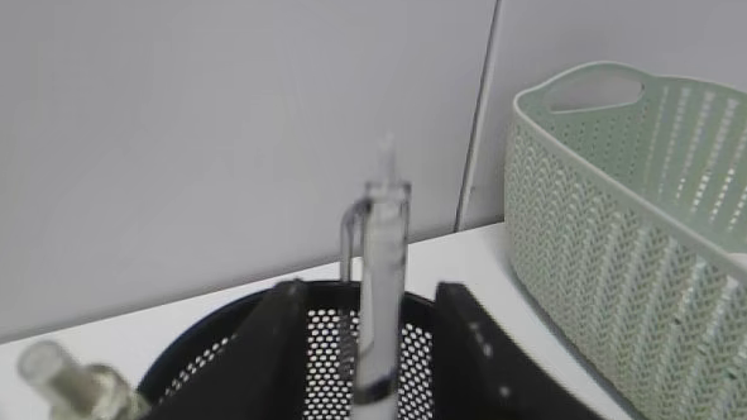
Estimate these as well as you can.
how far left or right do the fingers have to go to be in line with the bottle at (94, 404)
Tell me briefly.
Close to 4.5 cm to the left.
